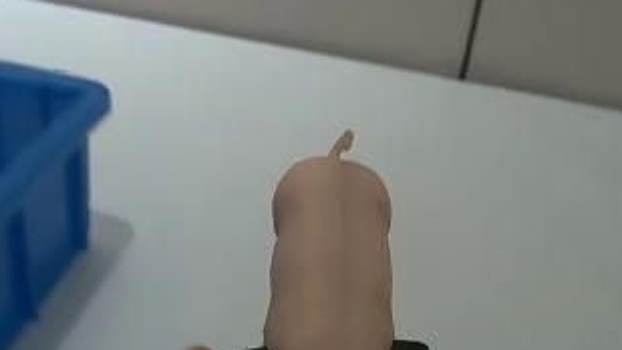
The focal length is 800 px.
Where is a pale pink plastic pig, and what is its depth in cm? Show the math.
Position in the image: (327, 334)
Opposite edges: (264, 337), (391, 326)
Apparent size = sqrt((391 - 264)**2 + (337 - 326)**2) = 127 px
Actual size ~ 2.7 cm
Depth = focal length * actual size / apparent size = 800 * 2.7 / 127 = 17.0 cm
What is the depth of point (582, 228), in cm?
41.6
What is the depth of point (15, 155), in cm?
34.9
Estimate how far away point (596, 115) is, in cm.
53.0
